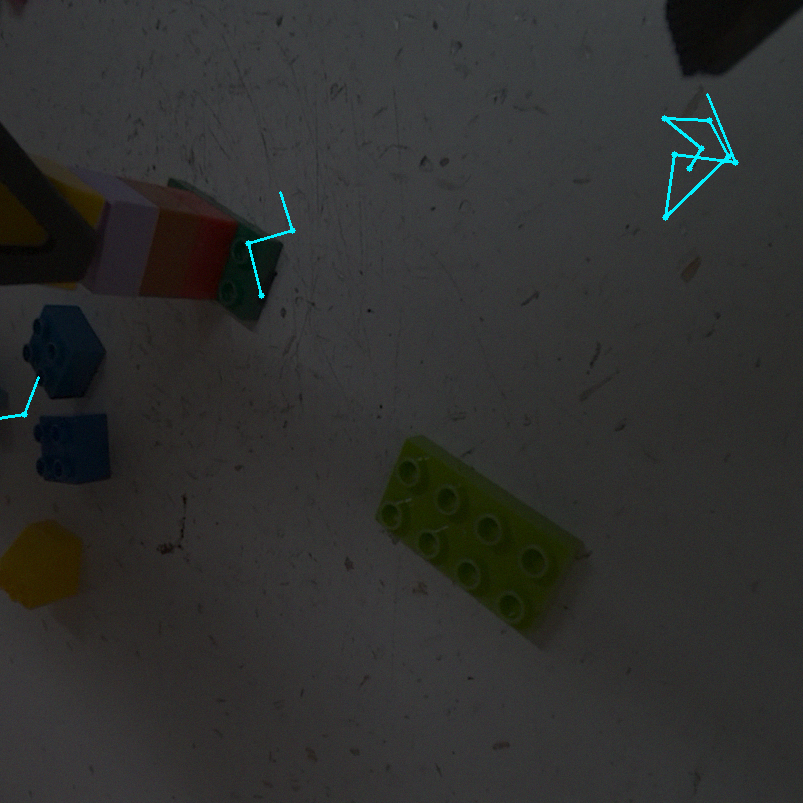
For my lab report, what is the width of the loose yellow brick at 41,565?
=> 42 mm
